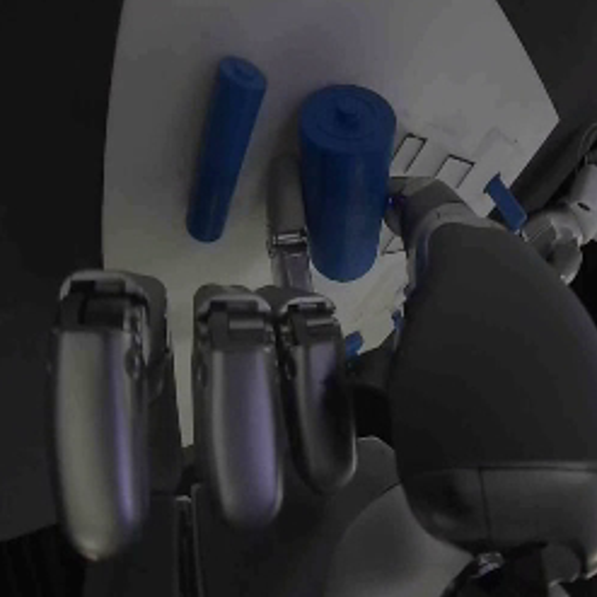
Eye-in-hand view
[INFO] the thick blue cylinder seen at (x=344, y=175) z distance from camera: 0.099 m
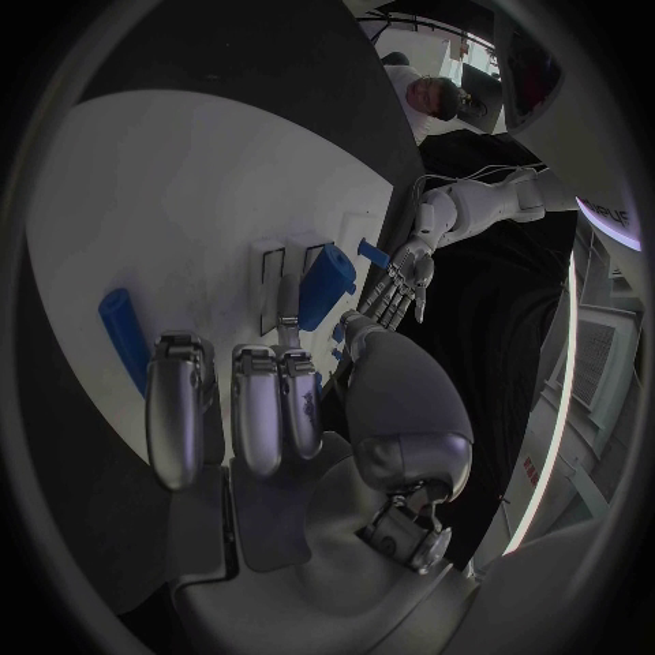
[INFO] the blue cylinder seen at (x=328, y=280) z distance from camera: 0.128 m
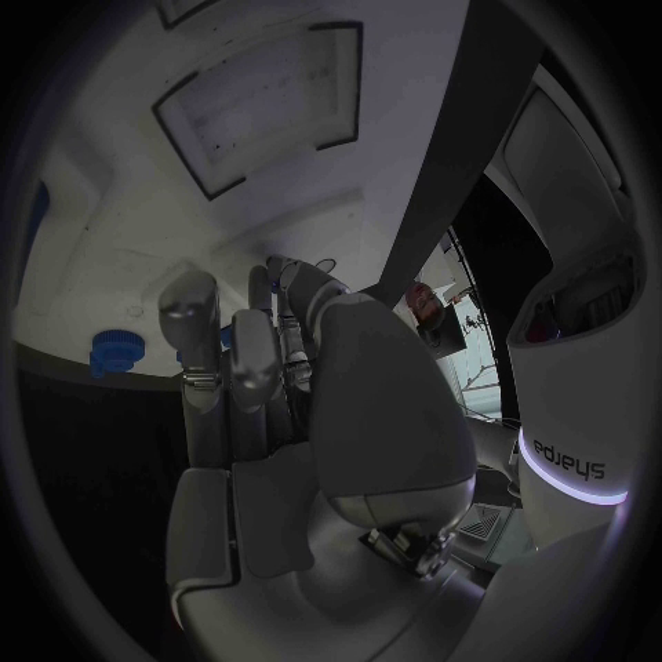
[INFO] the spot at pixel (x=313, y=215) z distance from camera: 0.112 m
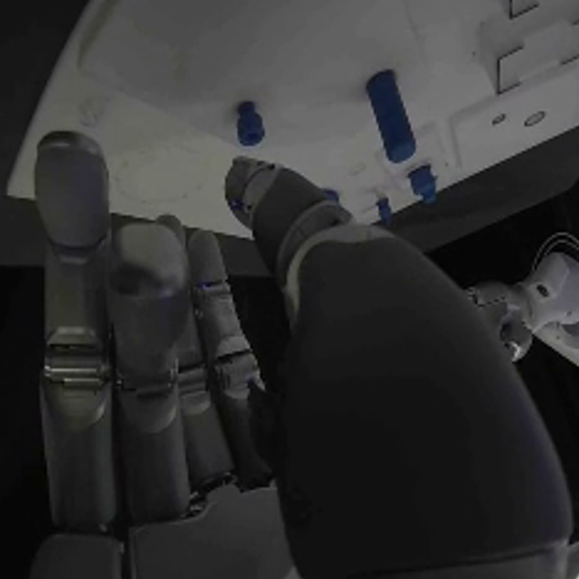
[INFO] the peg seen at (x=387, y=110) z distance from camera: 0.151 m
